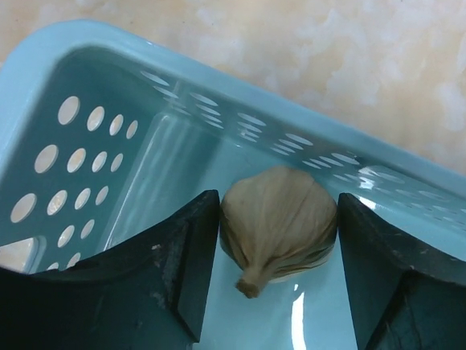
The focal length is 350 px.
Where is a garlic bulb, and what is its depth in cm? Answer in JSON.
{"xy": [278, 217], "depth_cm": 12.3}
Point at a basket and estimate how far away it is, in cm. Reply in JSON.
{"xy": [117, 129], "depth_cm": 13.2}
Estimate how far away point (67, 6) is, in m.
0.165
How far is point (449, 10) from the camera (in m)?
0.182
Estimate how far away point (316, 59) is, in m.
0.175
